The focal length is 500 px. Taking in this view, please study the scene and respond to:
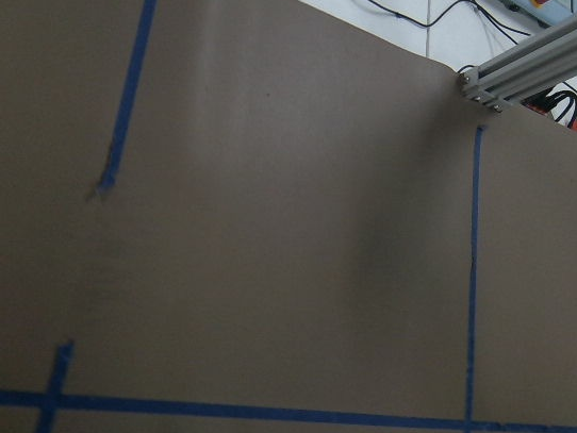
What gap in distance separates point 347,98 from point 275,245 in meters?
0.180

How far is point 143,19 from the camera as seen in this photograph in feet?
1.379

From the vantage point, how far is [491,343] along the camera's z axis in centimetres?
54.7

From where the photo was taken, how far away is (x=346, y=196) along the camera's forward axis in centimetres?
48.8

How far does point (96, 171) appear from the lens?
1.240 feet

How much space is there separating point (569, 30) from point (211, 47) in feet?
1.133

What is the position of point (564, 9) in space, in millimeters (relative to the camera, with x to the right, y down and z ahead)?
(499, -375, 895)

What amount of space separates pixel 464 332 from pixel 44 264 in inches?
16.32

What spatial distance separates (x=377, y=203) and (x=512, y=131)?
0.253m

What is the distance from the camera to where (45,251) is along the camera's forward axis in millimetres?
351

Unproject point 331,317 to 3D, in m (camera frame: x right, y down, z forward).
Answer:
(0.040, 0.093, 0.454)

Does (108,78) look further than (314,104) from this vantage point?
No

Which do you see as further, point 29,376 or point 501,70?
point 501,70

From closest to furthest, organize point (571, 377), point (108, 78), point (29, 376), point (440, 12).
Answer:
point (29, 376), point (108, 78), point (571, 377), point (440, 12)

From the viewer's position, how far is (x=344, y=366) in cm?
45.1

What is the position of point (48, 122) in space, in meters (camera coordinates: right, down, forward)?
(-0.178, -0.069, 0.368)

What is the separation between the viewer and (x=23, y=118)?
361 millimetres

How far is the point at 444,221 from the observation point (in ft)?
1.791

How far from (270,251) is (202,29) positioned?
0.682 ft

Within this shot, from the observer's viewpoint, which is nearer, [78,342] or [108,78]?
[78,342]

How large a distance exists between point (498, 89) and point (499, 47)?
302 millimetres

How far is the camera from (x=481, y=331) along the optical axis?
1.781 ft

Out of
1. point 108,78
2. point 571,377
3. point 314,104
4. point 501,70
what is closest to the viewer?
point 108,78
